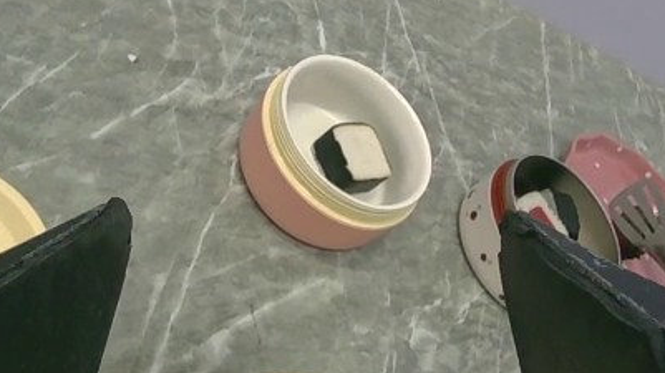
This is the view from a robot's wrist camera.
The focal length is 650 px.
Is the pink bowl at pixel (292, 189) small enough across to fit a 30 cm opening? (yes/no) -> yes
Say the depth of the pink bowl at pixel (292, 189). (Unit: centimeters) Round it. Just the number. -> 36
